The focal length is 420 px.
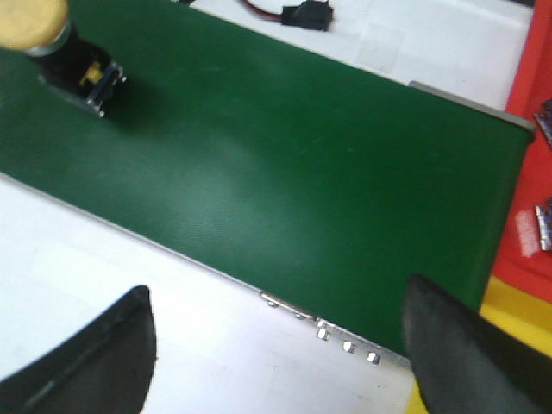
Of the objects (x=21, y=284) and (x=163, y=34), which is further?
(x=21, y=284)

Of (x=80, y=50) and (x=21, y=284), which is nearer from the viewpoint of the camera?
(x=80, y=50)

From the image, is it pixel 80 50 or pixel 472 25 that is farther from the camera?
pixel 472 25

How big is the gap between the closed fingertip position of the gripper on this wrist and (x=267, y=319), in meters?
0.182

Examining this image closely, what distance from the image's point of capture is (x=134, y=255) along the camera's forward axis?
0.304m

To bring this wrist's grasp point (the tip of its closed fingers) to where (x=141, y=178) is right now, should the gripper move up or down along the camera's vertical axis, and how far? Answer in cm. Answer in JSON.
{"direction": "up", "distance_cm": 4.3}

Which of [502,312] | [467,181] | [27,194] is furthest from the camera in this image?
[27,194]

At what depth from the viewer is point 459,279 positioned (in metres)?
0.227

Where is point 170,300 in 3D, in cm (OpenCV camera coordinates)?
(-7.1, 7.2, 29.5)

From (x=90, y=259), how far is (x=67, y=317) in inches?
1.63

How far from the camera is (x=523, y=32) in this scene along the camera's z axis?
35.1 centimetres

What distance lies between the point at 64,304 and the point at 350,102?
0.234 m

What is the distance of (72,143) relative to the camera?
25.0 centimetres

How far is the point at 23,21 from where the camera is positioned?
0.624ft

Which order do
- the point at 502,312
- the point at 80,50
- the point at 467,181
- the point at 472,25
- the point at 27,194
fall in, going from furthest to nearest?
the point at 472,25, the point at 27,194, the point at 502,312, the point at 467,181, the point at 80,50

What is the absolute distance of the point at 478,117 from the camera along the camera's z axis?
0.251 metres

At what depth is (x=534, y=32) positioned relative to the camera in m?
0.322

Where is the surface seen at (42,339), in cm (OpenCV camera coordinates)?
(-15.5, 9.6, 28.8)

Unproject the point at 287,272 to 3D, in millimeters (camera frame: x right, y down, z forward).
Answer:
(8, 41, 229)

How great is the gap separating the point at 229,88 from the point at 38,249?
7.12 inches

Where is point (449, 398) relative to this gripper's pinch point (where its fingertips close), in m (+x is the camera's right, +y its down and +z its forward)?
(0.034, 0.010, -0.027)

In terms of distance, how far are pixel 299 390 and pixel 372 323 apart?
9.0 centimetres

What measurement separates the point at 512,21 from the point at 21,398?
41.3cm

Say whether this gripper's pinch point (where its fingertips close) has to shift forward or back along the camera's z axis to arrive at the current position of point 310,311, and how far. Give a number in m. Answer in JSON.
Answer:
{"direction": "forward", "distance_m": 0.107}

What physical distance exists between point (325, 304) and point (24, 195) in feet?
0.777

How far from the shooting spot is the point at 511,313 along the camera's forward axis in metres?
0.284

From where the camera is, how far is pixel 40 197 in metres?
0.315
